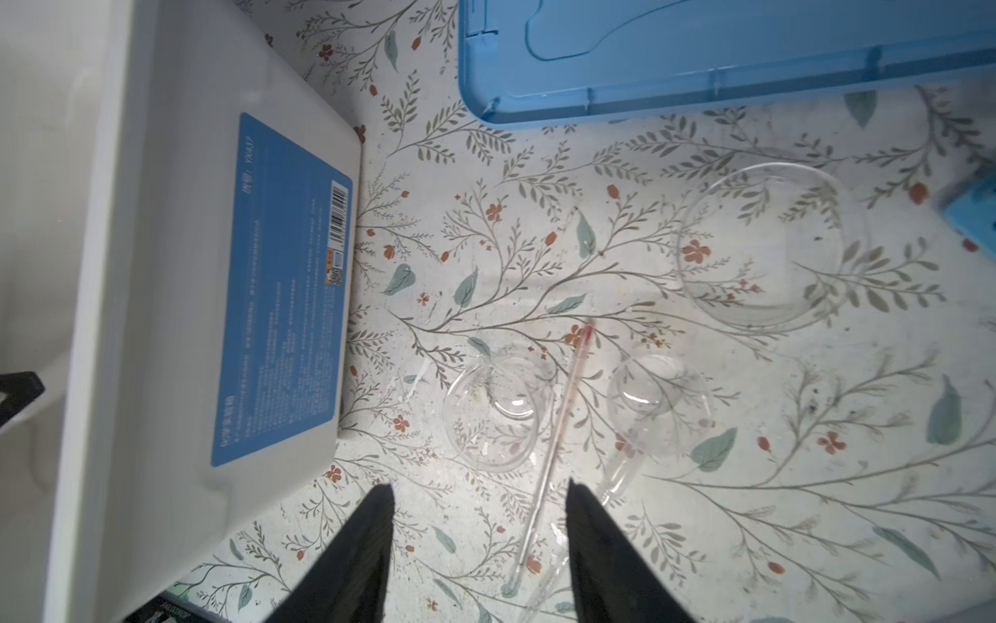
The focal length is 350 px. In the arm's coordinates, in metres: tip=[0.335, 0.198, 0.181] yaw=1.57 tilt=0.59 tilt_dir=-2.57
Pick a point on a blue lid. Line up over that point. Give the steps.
Blue lid: pixel (558, 61)
Going straight down, the gripper lands at: (555, 381)
Offset right in the picture ≈ 0.006 m
Offset up in the picture ≈ 0.210 m
Picture right, in the arm's axes = (cos(yaw), sin(yaw)) = (cos(1.57), sin(1.57)) = (0.001, 1.000)
Picture up, in the arm's axes = (-sin(yaw), cos(yaw)) = (-1.000, 0.001)
Move = offset right · picture right + offset up · picture up = 0.006 · (0.001, 1.000) + 0.210 · (-1.000, 0.001) = (-0.210, 0.006) m
Goal = tip + move = (0.335, 0.198) + (-0.210, 0.006) = (0.125, 0.204) m
Distance to move = √((-0.210)² + 0.006²) = 0.210 m
Lined up to begin with (within 0.02 m)? 0.210 ≥ 0.02, so no
